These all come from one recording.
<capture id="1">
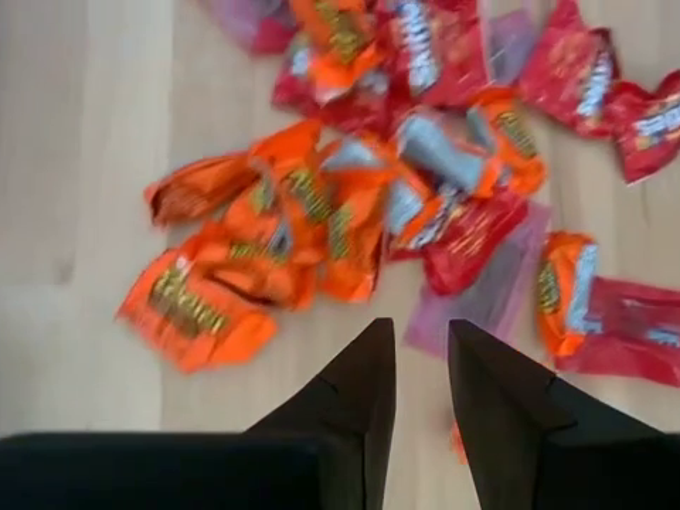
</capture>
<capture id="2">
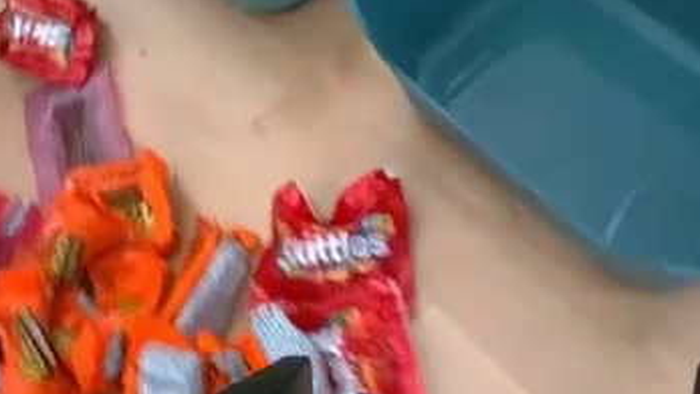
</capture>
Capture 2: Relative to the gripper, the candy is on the left.
